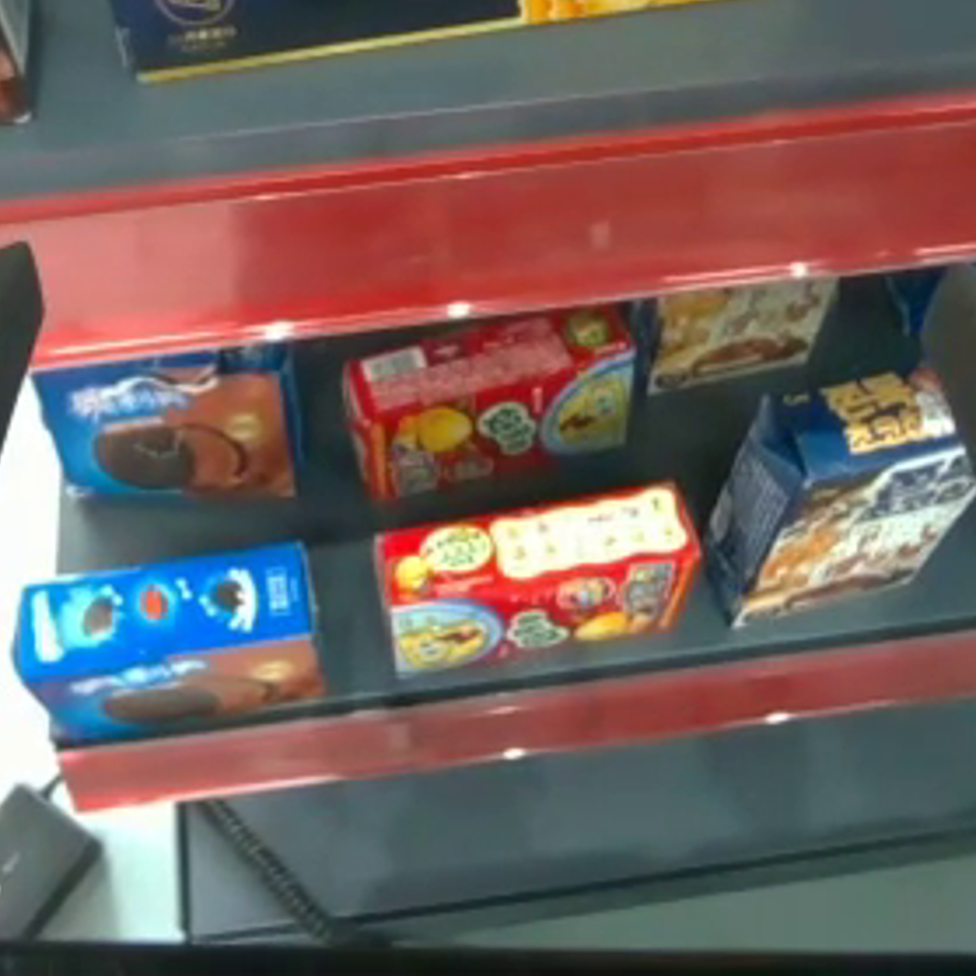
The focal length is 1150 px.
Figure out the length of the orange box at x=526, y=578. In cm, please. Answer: Around 14 cm, longest side.
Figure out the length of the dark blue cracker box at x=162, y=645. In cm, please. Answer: Around 13 cm, longest side.
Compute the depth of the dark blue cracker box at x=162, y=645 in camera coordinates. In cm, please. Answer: Somewhere near 49 cm.
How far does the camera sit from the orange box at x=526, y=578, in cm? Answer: The camera is 50 cm from the orange box at x=526, y=578.
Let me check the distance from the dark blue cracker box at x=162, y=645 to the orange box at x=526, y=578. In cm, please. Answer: I'd say 16 cm.
